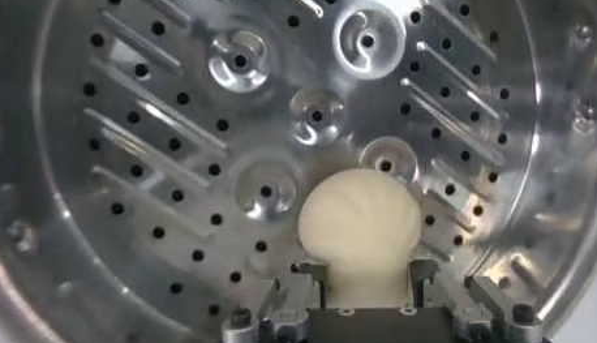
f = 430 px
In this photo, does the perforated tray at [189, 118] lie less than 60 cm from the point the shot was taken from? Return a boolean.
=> true
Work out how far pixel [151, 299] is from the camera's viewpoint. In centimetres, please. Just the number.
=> 24.1
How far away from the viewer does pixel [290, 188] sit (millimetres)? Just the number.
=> 245
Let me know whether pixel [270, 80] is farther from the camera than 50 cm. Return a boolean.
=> false
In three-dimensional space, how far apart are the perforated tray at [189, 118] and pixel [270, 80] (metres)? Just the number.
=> 0.047
